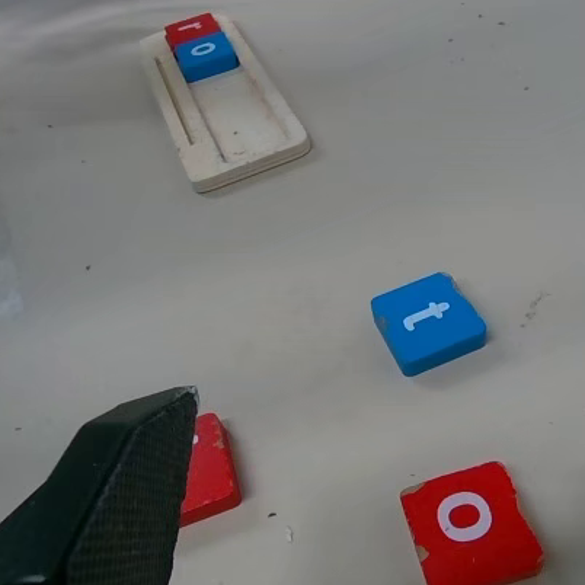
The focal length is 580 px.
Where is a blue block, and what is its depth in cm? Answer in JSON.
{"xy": [428, 323], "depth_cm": 18.4}
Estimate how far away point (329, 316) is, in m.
0.203
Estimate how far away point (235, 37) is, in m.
0.344
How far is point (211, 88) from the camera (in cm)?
31.3
